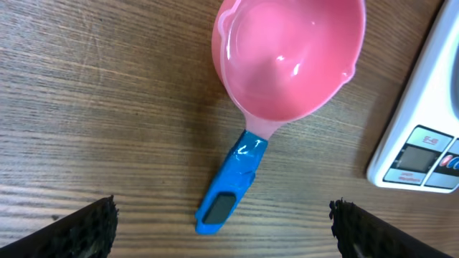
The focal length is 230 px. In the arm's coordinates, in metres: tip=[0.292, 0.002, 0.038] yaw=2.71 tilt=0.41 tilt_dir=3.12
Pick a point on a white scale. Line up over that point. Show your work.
White scale: at (414, 160)
Spot straight below the gripper: (195, 159)
Error right in the picture ≈ 0.195 m
Error up in the picture ≈ -0.026 m
Picture right, in the arm's axes = (cos(yaw), sin(yaw)) = (cos(2.71), sin(2.71)) = (-0.908, 0.418)
Picture up, in the arm's axes = (-sin(yaw), cos(yaw)) = (-0.418, -0.908)
Move = error right * picture right + error up * picture up = 0.195 * (-0.908, 0.418) + (-0.026) * (-0.418, -0.908) = (-0.166, 0.105) m
Goal = tip + move = (0.292, 0.002) + (-0.166, 0.105) = (0.126, 0.107) m
Distance to move = sqrt((-0.166)^2 + 0.105^2) = 0.196 m
Already lined up (within 0.02 m)? 0.196 >= 0.02, so no
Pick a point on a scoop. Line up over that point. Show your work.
Scoop: at (287, 41)
Spot straight below the gripper: (195, 159)
Error right in the picture ≈ 0.054 m
Error up in the picture ≈ 0.069 m
Picture right, in the arm's axes = (cos(yaw), sin(yaw)) = (cos(2.71), sin(2.71)) = (-0.908, 0.418)
Picture up, in the arm's axes = (-sin(yaw), cos(yaw)) = (-0.418, -0.908)
Move = error right * picture right + error up * picture up = 0.054 * (-0.908, 0.418) + 0.069 * (-0.418, -0.908) = (-0.078, -0.040) m
Goal = tip + move = (0.292, 0.002) + (-0.078, -0.040) = (0.214, -0.038) m
Distance to move = sqrt((-0.078)^2 + (-0.040)^2) = 0.088 m
Already lined up (within 0.02 m)? 0.088 >= 0.02, so no
